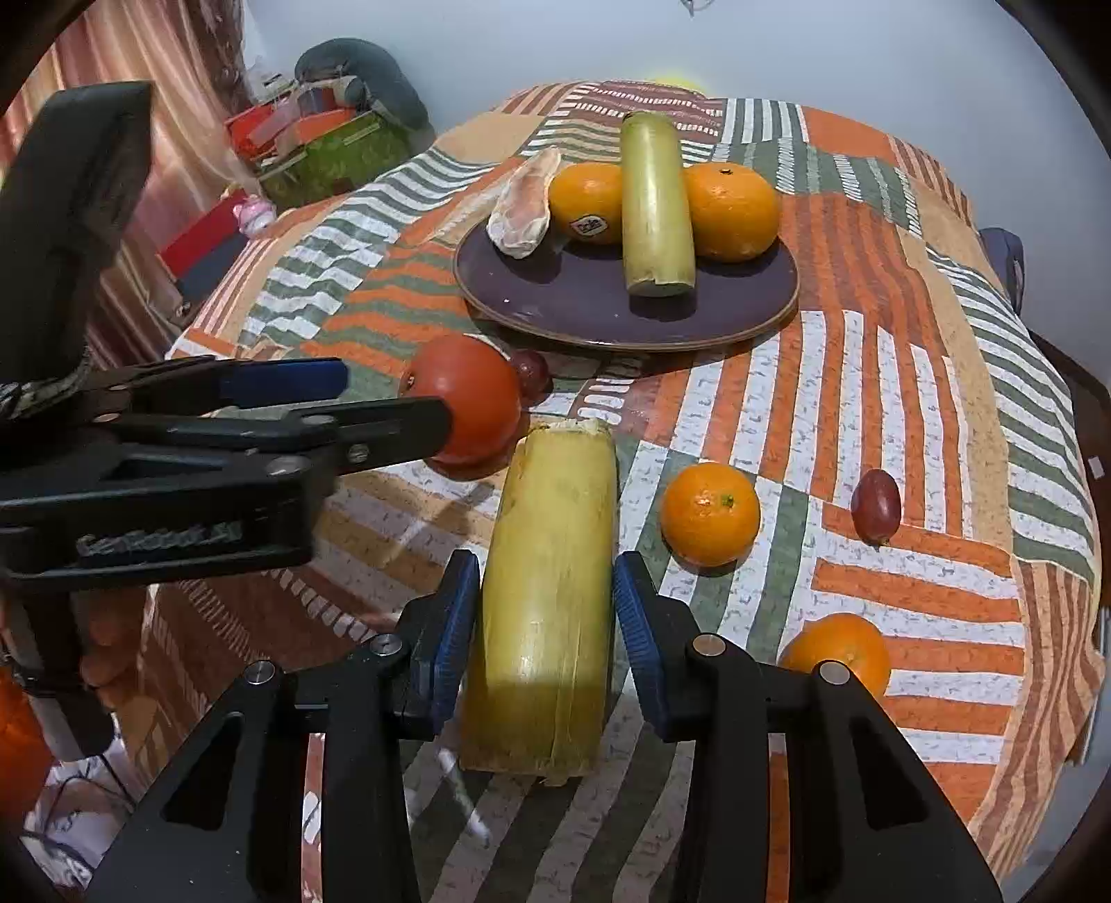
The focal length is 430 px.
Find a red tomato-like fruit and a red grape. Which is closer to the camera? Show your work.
Red tomato-like fruit: at (479, 396), depth ≈ 14.7 cm
Red grape: at (877, 506), depth ≈ 12.3 cm
Depths: 12.3 < 14.7
Closer: red grape
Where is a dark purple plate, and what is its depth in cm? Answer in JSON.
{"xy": [590, 299], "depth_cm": 20.8}
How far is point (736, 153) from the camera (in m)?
0.319
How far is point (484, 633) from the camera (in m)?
0.104
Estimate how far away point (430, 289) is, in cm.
23.9
